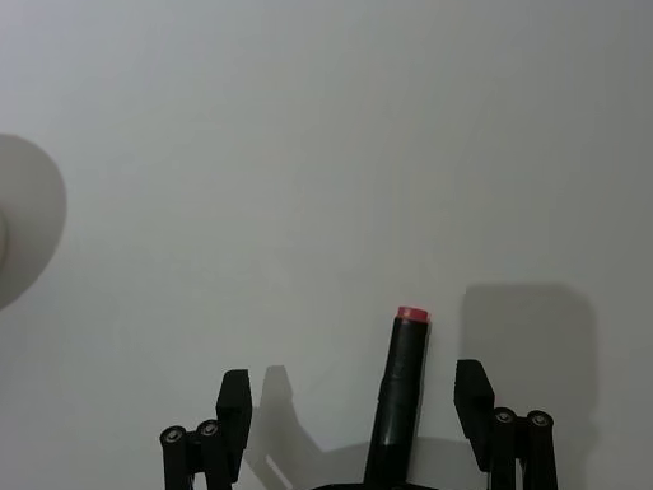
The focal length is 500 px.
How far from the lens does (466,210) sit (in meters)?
0.209

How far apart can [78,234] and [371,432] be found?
0.503 ft

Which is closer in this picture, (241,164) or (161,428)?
(161,428)

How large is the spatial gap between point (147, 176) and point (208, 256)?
50 millimetres

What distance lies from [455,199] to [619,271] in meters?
0.070

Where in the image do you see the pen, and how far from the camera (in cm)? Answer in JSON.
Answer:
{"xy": [402, 383], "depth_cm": 18.3}

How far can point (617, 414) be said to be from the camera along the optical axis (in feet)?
0.592

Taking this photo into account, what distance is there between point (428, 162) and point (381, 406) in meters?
0.104

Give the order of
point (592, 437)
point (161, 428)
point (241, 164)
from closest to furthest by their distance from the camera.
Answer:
point (592, 437), point (161, 428), point (241, 164)

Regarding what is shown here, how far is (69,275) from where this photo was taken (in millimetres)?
223

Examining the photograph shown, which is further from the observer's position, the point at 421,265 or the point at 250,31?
the point at 250,31

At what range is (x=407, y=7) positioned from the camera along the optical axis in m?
0.239

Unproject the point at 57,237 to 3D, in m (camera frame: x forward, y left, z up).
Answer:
(0.228, 0.121, 0.004)

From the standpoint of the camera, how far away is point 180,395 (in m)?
0.203

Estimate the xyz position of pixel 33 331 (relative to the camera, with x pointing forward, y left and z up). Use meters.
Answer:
(0.218, 0.125, -0.037)

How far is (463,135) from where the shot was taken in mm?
218

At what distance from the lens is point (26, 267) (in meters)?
0.225

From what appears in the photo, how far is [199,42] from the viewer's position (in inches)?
9.73
